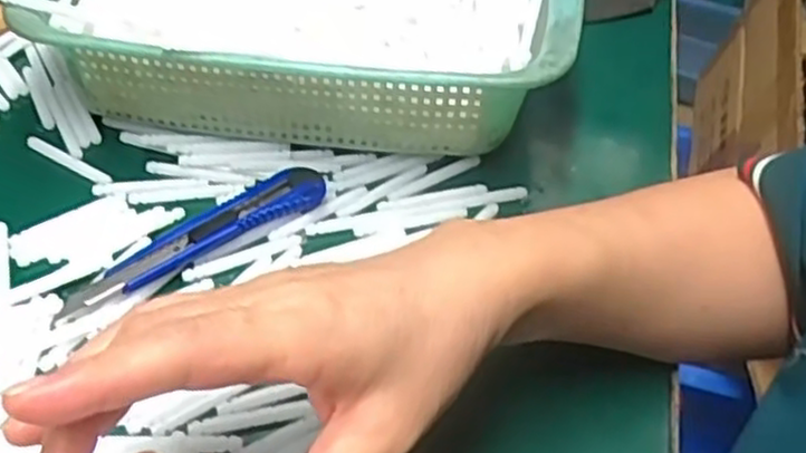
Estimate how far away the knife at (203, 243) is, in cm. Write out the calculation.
Opposite edges: (56, 315), (325, 179)
Real span parallel to the image plane ~ 14.4 cm
Span in pixels = sqrt((325 - 56)**2 + (315 - 179)**2) = 301 px
Focal length ~ 810 px
Depth = focal length * real span / span in pixels = 810 * 14.4 / 301 = 38.8 cm
